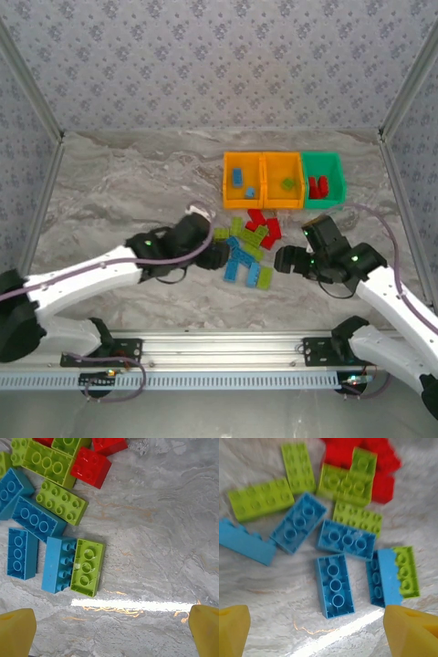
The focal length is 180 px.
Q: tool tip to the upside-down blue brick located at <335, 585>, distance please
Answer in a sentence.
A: The gap between the jaw tips and the upside-down blue brick located at <335, 585> is about 104 millimetres.
